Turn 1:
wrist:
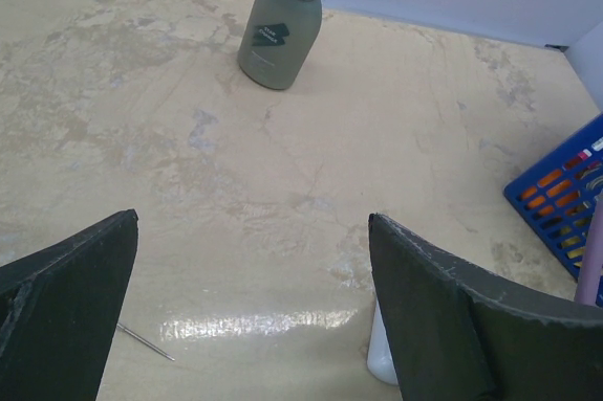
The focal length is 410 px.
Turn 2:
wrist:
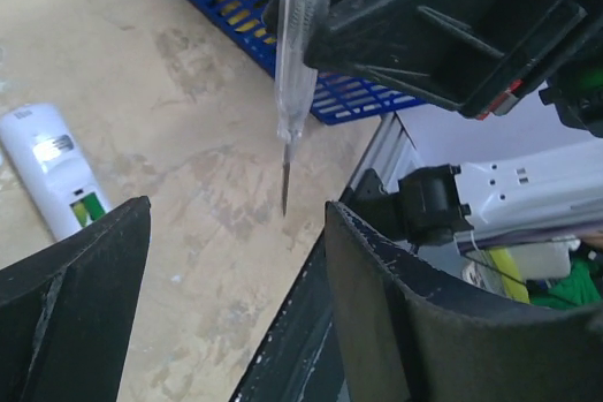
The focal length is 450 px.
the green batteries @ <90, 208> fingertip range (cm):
20
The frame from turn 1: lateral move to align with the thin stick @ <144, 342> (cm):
left 10
